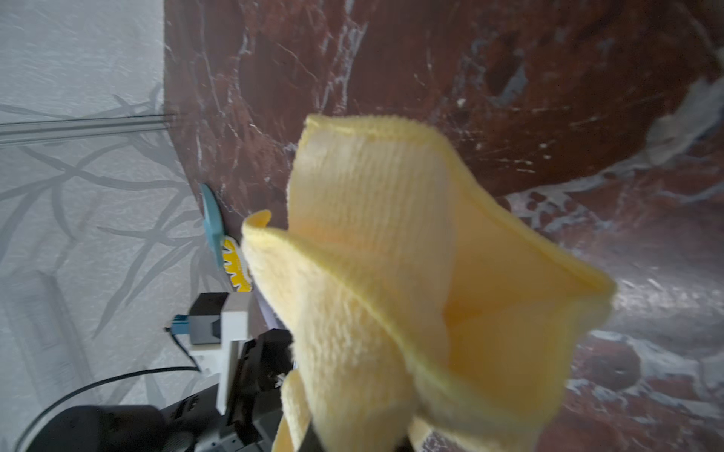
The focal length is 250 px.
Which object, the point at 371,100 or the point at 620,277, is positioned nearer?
the point at 620,277

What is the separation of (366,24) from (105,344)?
87.1 centimetres

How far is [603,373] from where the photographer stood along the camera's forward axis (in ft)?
0.44

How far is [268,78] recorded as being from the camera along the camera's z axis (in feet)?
0.90

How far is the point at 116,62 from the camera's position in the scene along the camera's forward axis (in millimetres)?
537

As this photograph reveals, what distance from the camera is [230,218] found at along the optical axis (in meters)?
0.54

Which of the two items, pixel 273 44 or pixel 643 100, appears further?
pixel 273 44

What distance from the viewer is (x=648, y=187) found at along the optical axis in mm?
103

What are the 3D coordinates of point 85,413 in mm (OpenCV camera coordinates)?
(-202, 131, 190)

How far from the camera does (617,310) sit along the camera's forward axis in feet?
0.40

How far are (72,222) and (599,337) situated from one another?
0.96 m

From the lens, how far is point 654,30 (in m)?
0.09

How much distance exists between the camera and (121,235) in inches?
26.48

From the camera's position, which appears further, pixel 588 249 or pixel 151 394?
pixel 151 394

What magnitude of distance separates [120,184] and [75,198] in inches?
3.62

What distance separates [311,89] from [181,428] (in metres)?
0.31

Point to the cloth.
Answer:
(391, 273)

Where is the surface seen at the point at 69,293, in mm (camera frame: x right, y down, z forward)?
(-681, 150, 605)
